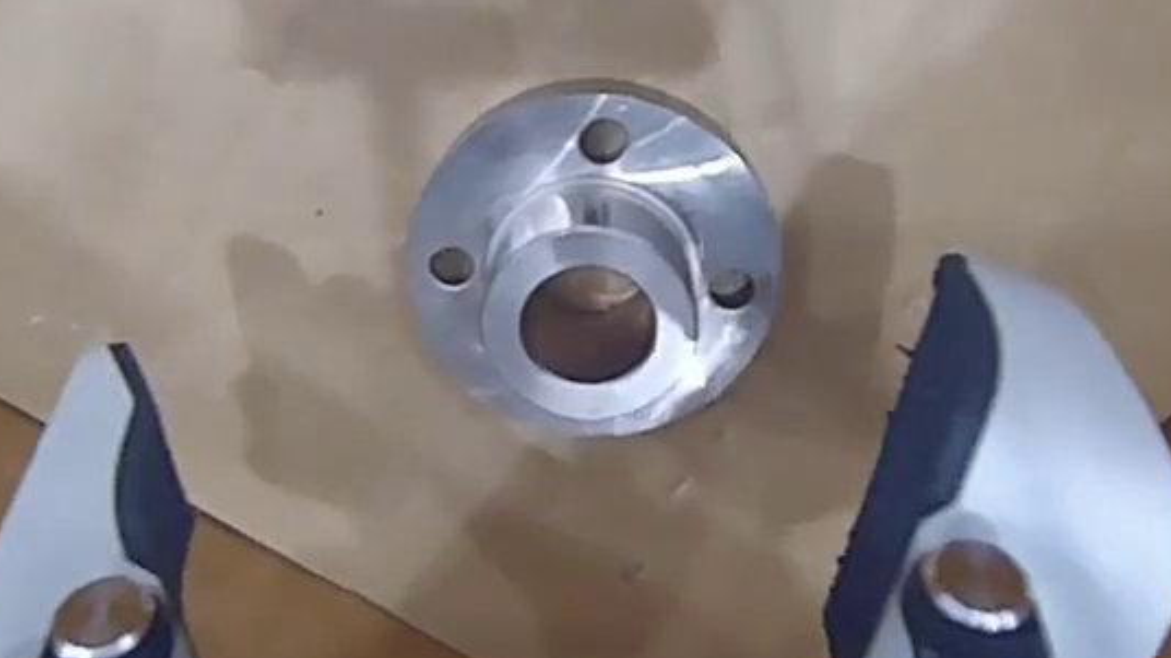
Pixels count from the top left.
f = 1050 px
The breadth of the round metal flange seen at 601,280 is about 0.055 m.
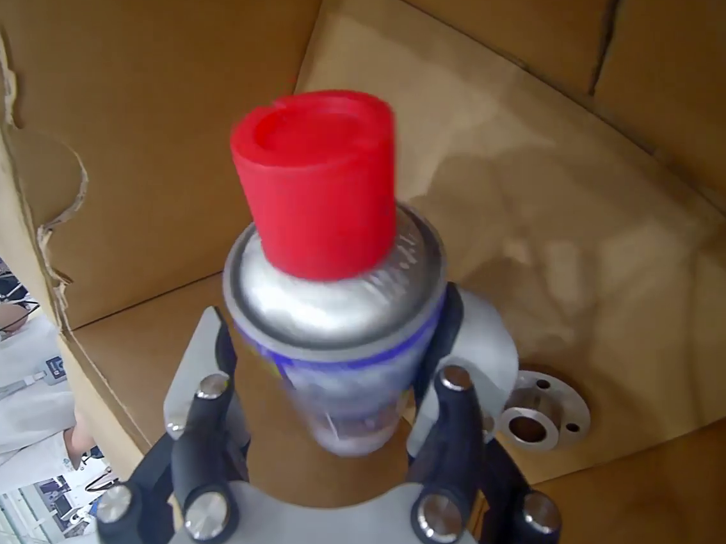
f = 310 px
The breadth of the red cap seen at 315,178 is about 0.032 m.
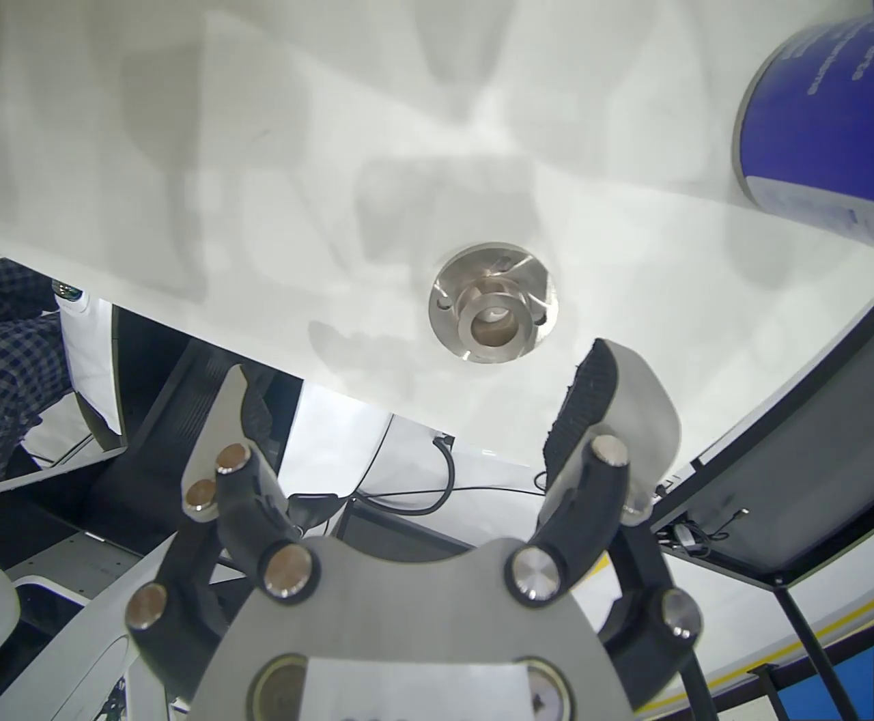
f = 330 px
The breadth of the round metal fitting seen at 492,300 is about 0.056 m.
